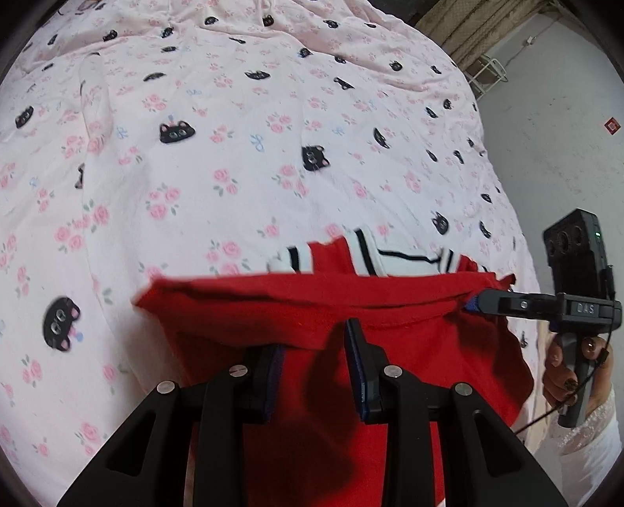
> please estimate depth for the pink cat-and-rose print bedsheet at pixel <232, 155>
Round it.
Roughly 17 cm
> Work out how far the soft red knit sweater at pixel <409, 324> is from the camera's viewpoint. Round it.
Roughly 15 cm
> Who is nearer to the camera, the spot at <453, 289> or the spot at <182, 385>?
The spot at <182, 385>
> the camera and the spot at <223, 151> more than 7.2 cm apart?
Yes
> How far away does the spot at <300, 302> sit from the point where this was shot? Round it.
Roughly 12 cm
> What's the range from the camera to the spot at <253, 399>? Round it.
Roughly 7 cm
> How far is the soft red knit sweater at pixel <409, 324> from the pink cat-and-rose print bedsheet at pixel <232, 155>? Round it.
Roughly 18 cm
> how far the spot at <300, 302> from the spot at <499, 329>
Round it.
Roughly 21 cm
